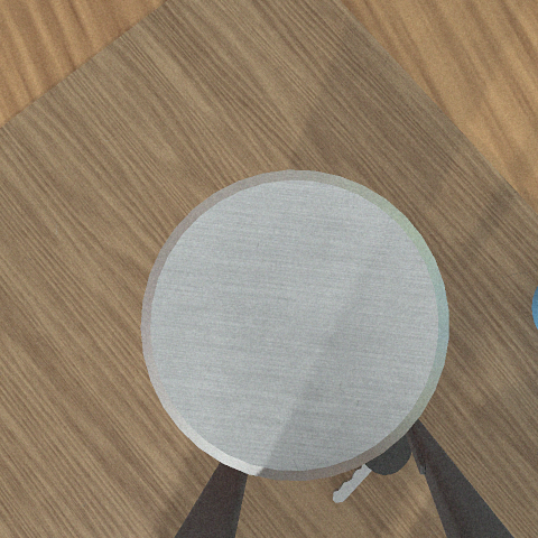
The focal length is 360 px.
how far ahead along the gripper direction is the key approx. 7 mm
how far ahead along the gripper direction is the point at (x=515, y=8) approx. 96 mm
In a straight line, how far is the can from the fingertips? approx. 98 mm
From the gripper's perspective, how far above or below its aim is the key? down 38 mm
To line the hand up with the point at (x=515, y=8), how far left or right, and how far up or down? right 110 mm, then up 198 mm
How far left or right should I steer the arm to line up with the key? right 24 mm
